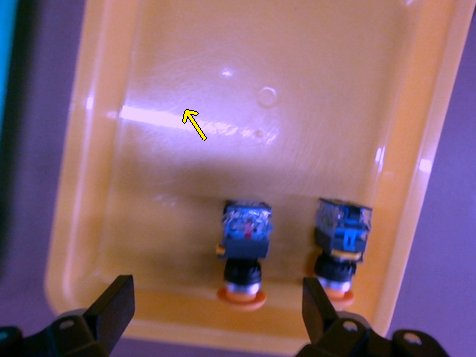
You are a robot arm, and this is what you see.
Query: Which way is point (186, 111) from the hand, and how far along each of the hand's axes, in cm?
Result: 3.0 cm to the left / 10.5 cm up / 7.4 cm forward
